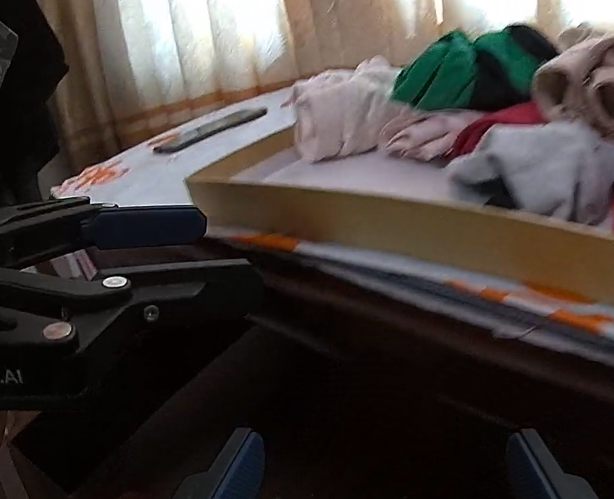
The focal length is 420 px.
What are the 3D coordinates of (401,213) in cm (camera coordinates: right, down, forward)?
(3.6, -1.4, 16.0)

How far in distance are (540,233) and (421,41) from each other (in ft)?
2.067

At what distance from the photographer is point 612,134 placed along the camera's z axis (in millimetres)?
166

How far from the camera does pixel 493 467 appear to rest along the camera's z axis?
219 millimetres

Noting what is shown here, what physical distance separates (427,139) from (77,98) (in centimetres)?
157.0

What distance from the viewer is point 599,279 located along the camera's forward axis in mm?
118

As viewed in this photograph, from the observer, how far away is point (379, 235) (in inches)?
6.76

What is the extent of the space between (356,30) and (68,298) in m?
0.752

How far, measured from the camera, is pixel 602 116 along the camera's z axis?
0.161 metres

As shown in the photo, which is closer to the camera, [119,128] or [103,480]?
[103,480]

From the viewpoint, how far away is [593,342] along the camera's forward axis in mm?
106

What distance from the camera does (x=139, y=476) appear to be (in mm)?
275

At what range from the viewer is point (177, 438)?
302mm

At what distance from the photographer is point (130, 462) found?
0.946 ft

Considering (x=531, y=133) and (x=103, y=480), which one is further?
(x=103, y=480)

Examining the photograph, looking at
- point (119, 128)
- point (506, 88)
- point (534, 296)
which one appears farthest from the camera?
point (119, 128)

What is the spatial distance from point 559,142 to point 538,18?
50.5cm

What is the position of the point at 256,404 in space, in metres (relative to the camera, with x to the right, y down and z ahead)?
(-0.043, 0.122, 0.317)

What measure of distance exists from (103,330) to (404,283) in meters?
0.106

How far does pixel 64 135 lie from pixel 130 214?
61.96 inches

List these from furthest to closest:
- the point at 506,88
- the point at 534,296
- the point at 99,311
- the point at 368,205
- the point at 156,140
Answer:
the point at 156,140 > the point at 506,88 > the point at 368,205 > the point at 534,296 > the point at 99,311

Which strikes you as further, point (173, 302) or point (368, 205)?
point (368, 205)

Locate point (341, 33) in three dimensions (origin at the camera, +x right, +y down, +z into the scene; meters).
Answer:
(0.048, -0.417, 0.726)
